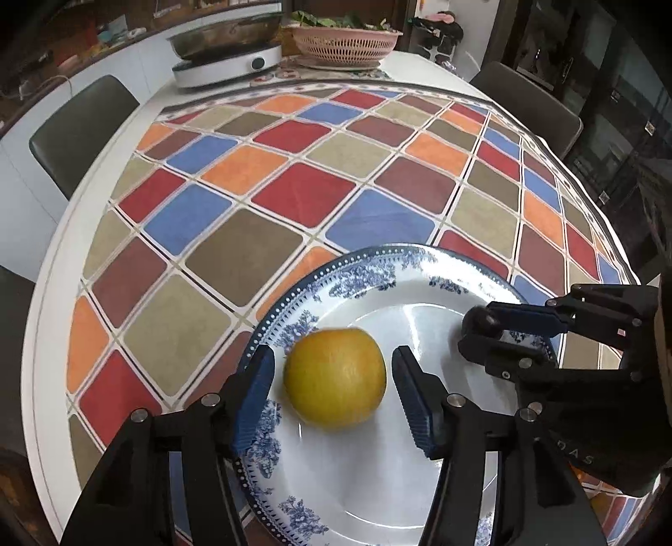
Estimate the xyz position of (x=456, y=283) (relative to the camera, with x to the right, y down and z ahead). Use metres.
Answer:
(0.082, -0.001, 0.159)

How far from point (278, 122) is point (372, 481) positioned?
356 millimetres

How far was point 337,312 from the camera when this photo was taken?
0.488 ft

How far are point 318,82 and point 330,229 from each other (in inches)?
14.03

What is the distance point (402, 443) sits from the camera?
11.9 cm

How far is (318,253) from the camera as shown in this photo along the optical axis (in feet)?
0.58

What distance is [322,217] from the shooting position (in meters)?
0.19

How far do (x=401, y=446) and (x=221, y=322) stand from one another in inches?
5.13

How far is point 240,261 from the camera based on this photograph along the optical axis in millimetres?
172

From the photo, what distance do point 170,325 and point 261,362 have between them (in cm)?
9.1

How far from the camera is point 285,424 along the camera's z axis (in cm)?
11.8

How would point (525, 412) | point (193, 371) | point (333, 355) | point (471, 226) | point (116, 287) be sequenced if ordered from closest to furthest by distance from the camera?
point (525, 412), point (333, 355), point (193, 371), point (116, 287), point (471, 226)

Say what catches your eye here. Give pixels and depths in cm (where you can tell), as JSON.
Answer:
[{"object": "pan", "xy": [225, 37]}, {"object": "checked cloth", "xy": [293, 193], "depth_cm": 20.4}, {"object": "plum", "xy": [476, 321], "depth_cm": 13.4}, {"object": "blue-and-white plate", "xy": [357, 276], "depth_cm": 15.7}, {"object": "yellow orange", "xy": [334, 376], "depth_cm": 9.4}]

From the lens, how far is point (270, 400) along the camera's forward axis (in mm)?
122

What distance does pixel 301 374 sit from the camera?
9.7 cm

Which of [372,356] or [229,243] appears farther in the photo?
[229,243]

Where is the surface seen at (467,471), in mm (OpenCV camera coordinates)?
(33, 46, 45)

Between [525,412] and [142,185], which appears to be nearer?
[525,412]
